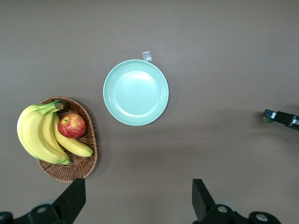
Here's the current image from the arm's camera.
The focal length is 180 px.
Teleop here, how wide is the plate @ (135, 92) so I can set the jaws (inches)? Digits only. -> 7.7
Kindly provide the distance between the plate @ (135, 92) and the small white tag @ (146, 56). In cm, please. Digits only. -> 11.4
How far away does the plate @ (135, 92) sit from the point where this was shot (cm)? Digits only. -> 55.7
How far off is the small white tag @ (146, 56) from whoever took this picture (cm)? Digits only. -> 54.2
